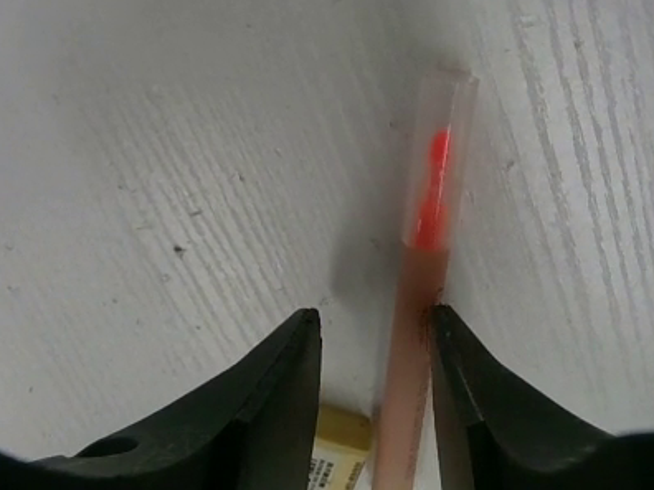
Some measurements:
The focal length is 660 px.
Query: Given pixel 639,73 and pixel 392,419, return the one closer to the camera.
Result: pixel 639,73
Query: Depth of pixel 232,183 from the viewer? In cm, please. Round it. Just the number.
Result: 16
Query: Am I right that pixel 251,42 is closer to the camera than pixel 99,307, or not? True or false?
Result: true
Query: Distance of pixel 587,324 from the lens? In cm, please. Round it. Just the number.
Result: 16
